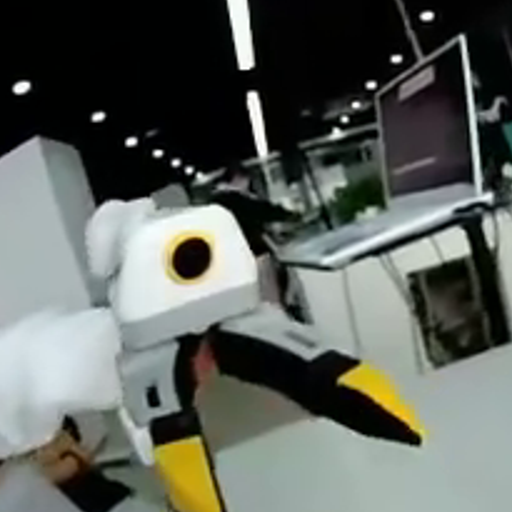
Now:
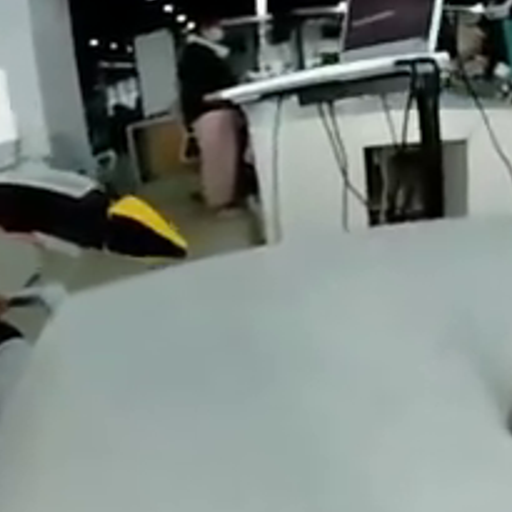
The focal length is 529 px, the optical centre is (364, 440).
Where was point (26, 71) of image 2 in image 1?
[58, 237]
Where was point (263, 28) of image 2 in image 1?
[268, 167]
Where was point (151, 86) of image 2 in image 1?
hidden
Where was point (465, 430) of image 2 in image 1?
out of view
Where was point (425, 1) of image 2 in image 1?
[462, 148]
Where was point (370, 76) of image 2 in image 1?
[434, 226]
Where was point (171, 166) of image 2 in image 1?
hidden
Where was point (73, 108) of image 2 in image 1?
hidden
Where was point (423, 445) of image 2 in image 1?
out of view
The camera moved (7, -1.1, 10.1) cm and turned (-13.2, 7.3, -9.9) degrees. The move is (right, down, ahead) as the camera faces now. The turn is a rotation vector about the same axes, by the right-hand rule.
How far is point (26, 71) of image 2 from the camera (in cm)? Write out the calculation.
Same point in image 1: (58, 237)
Lens distortion: too large to triangulate
Estimated depth: about 282.2 cm
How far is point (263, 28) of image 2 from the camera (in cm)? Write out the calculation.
Same point in image 1: (268, 167)
Lens distortion: too large to triangulate
Estimated depth: about 363.7 cm
